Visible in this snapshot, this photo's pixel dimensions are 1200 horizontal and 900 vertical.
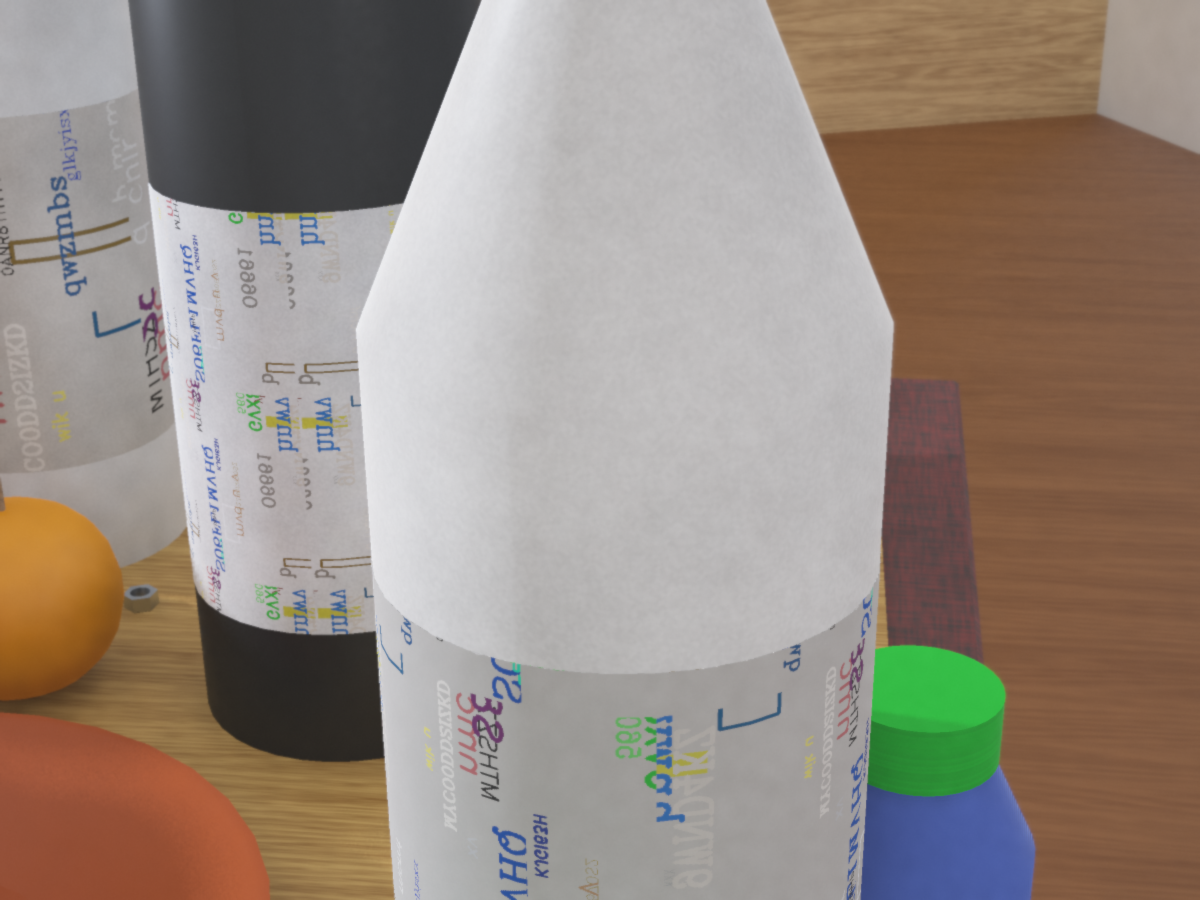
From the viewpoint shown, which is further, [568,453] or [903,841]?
[903,841]

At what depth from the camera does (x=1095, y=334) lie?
2.935 meters

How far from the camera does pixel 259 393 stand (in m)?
0.438

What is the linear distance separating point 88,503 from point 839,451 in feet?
1.311

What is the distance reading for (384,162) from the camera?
1.375 feet

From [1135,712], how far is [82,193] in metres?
1.530

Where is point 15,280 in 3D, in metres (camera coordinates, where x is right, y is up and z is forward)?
(-0.181, 0.052, 0.539)

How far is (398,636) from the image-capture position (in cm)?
24.6

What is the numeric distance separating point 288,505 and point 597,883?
0.227 metres

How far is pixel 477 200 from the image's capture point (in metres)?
0.220

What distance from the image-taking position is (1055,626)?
201.2 cm

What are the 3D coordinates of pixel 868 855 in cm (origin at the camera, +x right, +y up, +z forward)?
(4.7, -7.1, 30.6)

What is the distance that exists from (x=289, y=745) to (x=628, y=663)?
27.3 centimetres

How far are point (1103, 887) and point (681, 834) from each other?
4.734 ft

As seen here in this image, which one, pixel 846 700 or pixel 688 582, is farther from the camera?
pixel 846 700

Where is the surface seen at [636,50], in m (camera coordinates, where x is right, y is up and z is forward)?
(0.004, 0.049, 0.214)

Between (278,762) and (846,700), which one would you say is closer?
(846,700)

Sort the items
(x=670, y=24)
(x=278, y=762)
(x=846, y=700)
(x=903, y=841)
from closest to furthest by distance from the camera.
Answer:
(x=670, y=24)
(x=846, y=700)
(x=903, y=841)
(x=278, y=762)

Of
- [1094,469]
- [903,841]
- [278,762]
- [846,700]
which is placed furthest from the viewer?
[1094,469]

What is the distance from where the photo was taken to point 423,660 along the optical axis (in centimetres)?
24.2

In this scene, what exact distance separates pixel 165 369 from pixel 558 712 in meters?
0.392

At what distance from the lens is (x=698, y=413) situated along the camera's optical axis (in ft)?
0.704

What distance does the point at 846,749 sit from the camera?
252 mm
